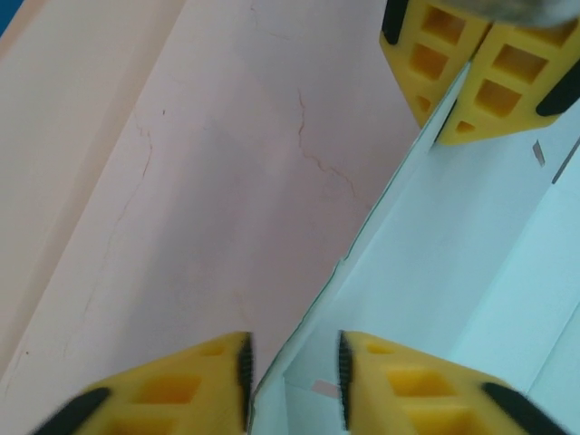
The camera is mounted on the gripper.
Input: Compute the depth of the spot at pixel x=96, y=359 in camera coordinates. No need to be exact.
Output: 30cm
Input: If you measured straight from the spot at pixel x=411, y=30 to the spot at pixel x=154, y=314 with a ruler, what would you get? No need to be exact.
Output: 27cm
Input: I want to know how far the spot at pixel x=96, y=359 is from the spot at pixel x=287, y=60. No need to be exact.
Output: 31cm
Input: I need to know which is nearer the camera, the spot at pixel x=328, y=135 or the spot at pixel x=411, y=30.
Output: the spot at pixel x=411, y=30
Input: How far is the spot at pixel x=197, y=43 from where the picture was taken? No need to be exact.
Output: 41cm
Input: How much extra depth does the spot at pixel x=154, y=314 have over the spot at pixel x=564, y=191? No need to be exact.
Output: 9cm
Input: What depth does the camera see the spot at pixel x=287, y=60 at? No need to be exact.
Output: 33cm
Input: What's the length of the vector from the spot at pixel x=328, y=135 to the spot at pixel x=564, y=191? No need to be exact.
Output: 16cm
